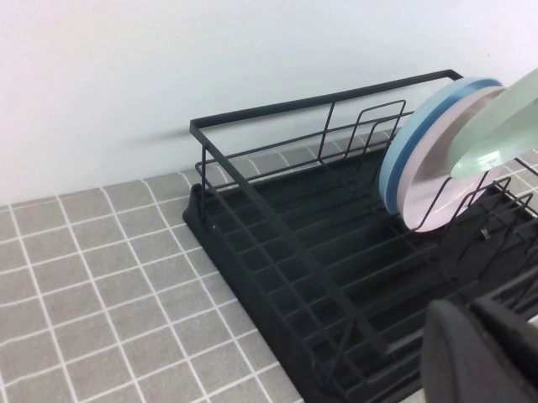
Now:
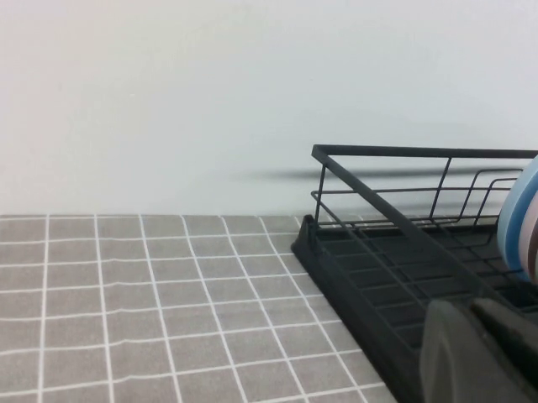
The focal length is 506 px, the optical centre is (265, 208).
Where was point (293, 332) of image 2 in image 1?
[192, 325]
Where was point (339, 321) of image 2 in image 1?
[235, 300]
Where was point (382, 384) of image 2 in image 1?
[277, 363]
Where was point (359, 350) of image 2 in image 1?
[255, 330]
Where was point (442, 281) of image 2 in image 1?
[329, 235]
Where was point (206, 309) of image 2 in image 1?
[100, 318]
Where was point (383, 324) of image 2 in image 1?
[275, 311]
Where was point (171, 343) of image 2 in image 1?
[68, 369]
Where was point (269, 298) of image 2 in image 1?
[165, 288]
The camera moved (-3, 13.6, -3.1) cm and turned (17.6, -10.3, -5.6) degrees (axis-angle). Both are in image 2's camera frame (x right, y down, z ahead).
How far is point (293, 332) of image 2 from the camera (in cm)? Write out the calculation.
In image 1: (192, 325)
Lens distortion: small
With the camera's turn undone = (192, 325) rotated by (-17.6, 10.3, 5.6) degrees = (260, 500)
Parallax in y = 500 - 332 = 168 px
Pixels from centre = 500 - 208 = 292 px
Depth = (focal length × move down - pixels from centre × move ahead) / parallax = (506 × 13.6 - 292 × (-3.1)) / 168 = (6881.6 - (-905.2)) / 168 = 7786.8 / 168 = 46.4 cm
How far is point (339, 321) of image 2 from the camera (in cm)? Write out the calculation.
In image 1: (235, 300)
Lens distortion: small
With the camera's turn undone = (235, 300) rotated by (-17.6, 10.3, 5.6) degrees = (310, 478)
Parallax in y = 478 - 321 = 157 px
Pixels from centre = 478 - 208 = 270 px
Depth = (focal length × move down - pixels from centre × move ahead) / parallax = (506 × 13.6 - 270 × (-3.1)) / 157 = (6881.6 - (-837)) / 157 = 7718.6 / 157 = 49.2 cm
